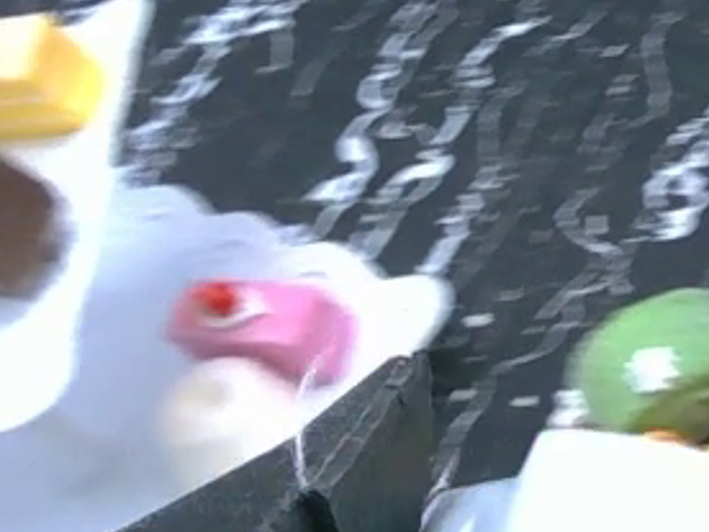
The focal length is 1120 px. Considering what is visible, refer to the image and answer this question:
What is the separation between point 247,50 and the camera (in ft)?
2.18

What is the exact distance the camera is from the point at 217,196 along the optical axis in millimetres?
588

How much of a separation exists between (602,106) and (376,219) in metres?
0.12

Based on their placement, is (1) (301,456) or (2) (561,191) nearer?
(1) (301,456)

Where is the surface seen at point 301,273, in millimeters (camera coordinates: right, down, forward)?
(-20, 3, 496)

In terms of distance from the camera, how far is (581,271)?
456 millimetres

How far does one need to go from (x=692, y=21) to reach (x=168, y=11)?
0.34m

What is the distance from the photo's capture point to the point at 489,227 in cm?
49.5

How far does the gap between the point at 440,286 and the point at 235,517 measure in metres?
0.36

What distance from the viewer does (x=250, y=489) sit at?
102 millimetres

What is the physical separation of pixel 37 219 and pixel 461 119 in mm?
242

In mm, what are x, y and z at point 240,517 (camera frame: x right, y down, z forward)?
(-9, 20, 95)

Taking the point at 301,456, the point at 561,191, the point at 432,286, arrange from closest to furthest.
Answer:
the point at 301,456 → the point at 432,286 → the point at 561,191

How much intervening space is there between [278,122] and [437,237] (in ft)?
0.47

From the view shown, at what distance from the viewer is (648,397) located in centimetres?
33.6

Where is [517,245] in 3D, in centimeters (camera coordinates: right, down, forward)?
(7.1, -0.9, 48.1)

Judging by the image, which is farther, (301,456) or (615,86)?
(615,86)

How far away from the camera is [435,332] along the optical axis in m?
0.47

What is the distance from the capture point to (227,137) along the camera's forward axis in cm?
61.8

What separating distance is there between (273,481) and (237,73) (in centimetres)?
56.7

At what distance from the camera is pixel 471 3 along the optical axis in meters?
0.61

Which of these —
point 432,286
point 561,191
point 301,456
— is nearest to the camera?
point 301,456
